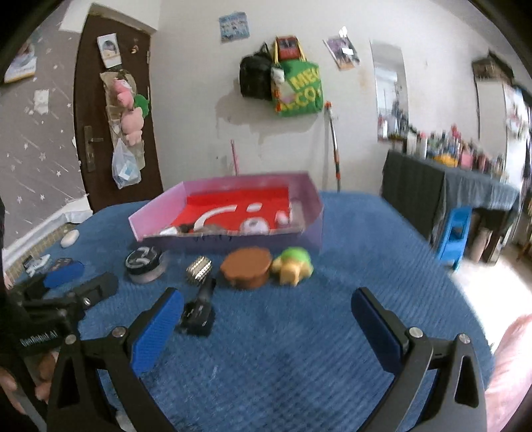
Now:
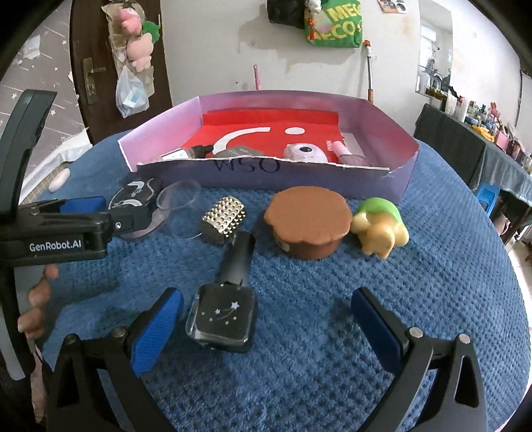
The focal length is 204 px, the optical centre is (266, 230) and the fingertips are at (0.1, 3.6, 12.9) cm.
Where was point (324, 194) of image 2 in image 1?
[255, 251]
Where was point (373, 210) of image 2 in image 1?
[284, 256]
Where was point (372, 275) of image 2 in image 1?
[287, 295]
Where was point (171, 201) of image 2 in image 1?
[167, 260]
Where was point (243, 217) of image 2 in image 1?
[210, 268]
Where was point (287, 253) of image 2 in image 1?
[234, 286]
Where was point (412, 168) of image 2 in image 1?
[322, 224]
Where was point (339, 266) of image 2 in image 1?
[265, 291]
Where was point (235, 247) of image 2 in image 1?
[204, 283]
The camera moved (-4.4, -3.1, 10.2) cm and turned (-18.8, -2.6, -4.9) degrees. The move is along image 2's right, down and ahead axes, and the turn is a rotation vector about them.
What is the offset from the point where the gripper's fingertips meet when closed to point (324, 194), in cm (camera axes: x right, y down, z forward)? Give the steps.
Same point in image 1: (255, 251)
Lens distortion: small
With the camera's turn undone = (255, 251) rotated by (18.8, 2.6, 4.9) degrees = (265, 183)
Disparity in x = 265 - 324 = -59 px
Pixels from centre = 265 - 266 = -1 px
Depth = (focal length * move right - pixels from centre * move ahead) / disparity = (204 * (-4.4) - (-1) * 10.2) / (-59) = (-897.6 - (-10.2)) / (-59) = -887.4 / (-59) = 15.0 cm
Right of the camera ≈ 4.4 cm
Down from the camera ≈ -2.8 cm
Offset = (right, down, depth) - fingertips = (4.4, -2.8, 15.0) - (0.1, 3.6, 12.9) = (4.3, -6.4, 2.1) cm
Would closing now pinch that exact spot? no
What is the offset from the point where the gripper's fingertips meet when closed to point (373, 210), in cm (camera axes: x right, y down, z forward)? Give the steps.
Same point in image 1: (284, 256)
Lens distortion: too large to triangulate
Depth by eye ≈ 12.9 cm
Right of the camera ≈ 7.5 cm
Down from the camera ≈ -1.4 cm
Offset = (right, down, depth) - fingertips = (7.5, -1.4, 12.9) - (0.1, 3.6, 12.9) = (7.4, -5.0, 0.0) cm
Would closing now pinch that exact spot? no
